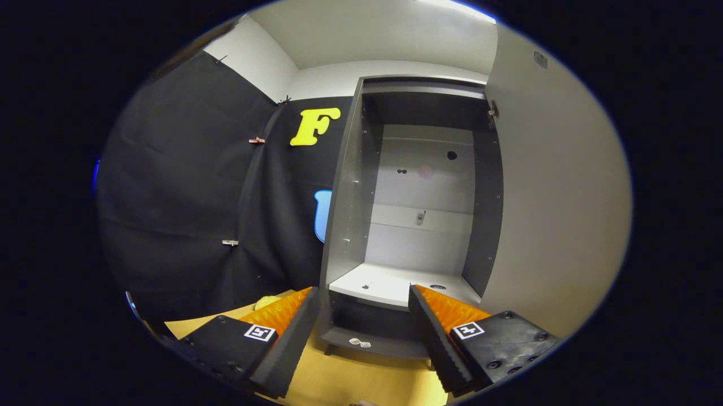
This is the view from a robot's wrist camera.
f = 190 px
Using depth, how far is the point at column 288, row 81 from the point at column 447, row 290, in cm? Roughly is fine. about 203 cm
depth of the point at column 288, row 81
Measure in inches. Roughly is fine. about 48 in
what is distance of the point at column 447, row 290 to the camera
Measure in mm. about 399 mm
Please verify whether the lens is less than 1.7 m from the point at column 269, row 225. yep
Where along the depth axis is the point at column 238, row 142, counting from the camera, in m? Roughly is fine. about 0.80 m
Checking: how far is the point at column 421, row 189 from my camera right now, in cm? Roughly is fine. about 59 cm
